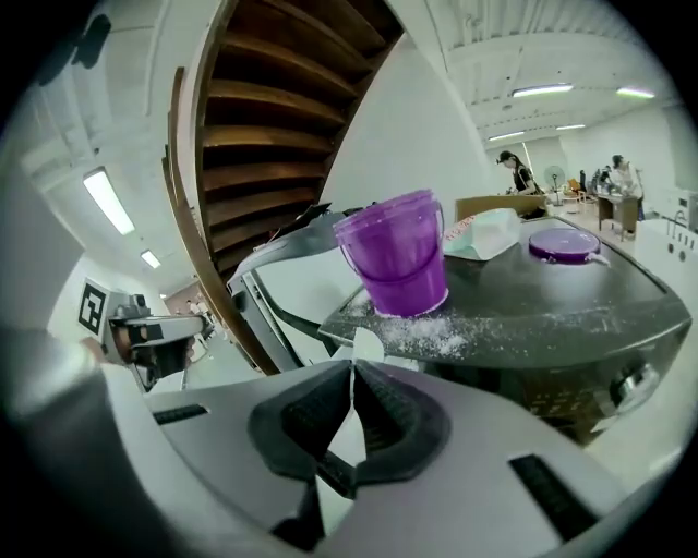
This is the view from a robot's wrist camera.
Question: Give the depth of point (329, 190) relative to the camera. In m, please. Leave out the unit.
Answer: 1.64

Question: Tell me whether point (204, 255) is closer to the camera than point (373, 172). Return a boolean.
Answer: True

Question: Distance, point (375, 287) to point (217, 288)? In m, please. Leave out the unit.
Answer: 1.49

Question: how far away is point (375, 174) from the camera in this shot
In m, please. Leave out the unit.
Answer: 1.35

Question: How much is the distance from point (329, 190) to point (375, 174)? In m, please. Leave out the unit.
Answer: 0.55

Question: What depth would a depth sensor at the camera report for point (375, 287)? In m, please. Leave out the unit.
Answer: 0.25

